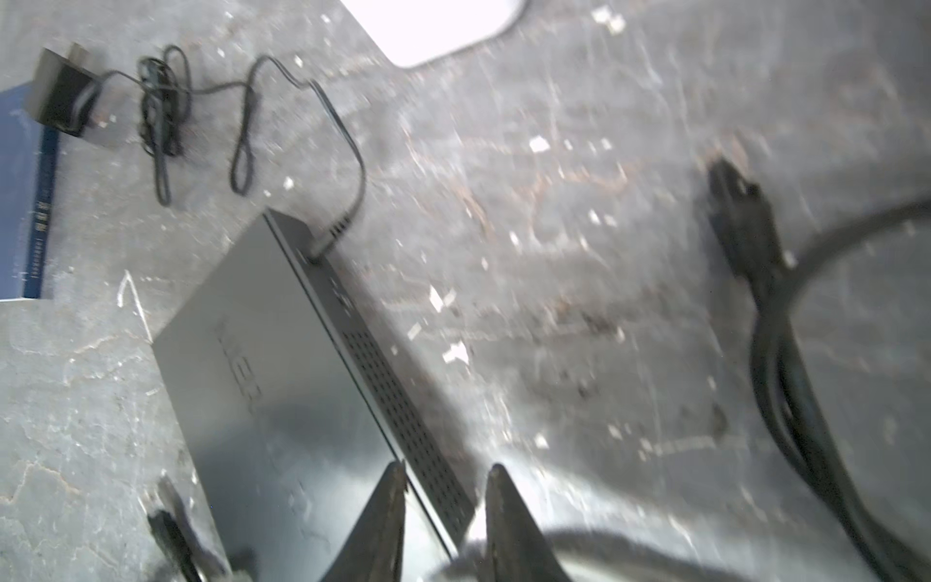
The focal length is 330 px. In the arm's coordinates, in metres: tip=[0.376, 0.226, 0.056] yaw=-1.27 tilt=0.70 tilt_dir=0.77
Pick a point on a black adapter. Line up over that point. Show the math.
Black adapter: at (61, 96)
Where the gripper would land: (480, 436)
Gap right in the picture: about -0.328 m
Gap up in the picture: about 0.219 m
Picture right, in the arm's axes = (cos(yaw), sin(yaw)) = (cos(-1.27), sin(-1.27)) = (0.296, -0.955)
Picture up, in the arm's axes = (-sin(yaw), cos(yaw)) = (0.955, 0.296)
Move = gap right * picture right + gap up * picture up = -0.328 * (0.296, -0.955) + 0.219 * (0.955, 0.296) = (0.112, 0.378) m
New position = tip + move = (0.376, 0.226) + (0.112, 0.378) = (0.488, 0.604) m
Distance to move = sqrt(0.112^2 + 0.378^2) = 0.394 m
Lined up before moving (within 0.02 m)? 0.394 >= 0.02, so no
